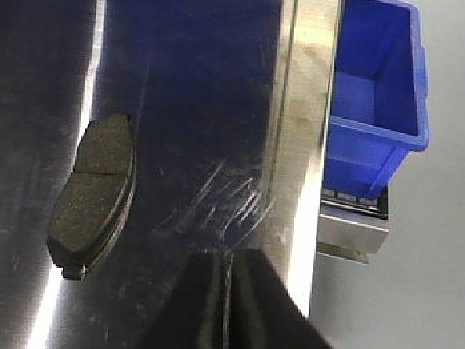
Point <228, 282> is 206 millimetres above the table.
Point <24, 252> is 0 millimetres above the table.
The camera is 304 millimetres above the table.
